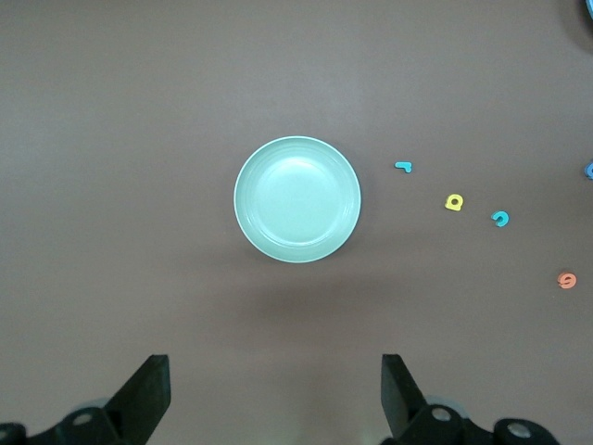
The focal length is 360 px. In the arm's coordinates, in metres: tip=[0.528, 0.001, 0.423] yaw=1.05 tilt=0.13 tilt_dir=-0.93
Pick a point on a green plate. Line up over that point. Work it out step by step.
Green plate: pixel (297, 198)
Spot straight below the gripper: (306, 210)
Gap right in the image ≈ -0.015 m
Gap up in the image ≈ 0.019 m
Image right, in the arm's axes = (cos(yaw), sin(yaw)) = (cos(1.05), sin(1.05)) = (0.498, 0.867)
Image up, in the arm's axes = (-sin(yaw), cos(yaw)) = (-0.867, 0.498)
Move = gap right * image right + gap up * image up = -0.015 * (0.498, 0.867) + 0.019 * (-0.867, 0.498) = (-0.024, -0.004) m
Target = tip + move = (0.528, 0.001) + (-0.024, -0.004) = (0.504, -0.003) m
Length of the move = sqrt((-0.024)^2 + (-0.004)^2) = 0.024 m
Already lined up (within 0.02 m)? 0.024 >= 0.02, so no
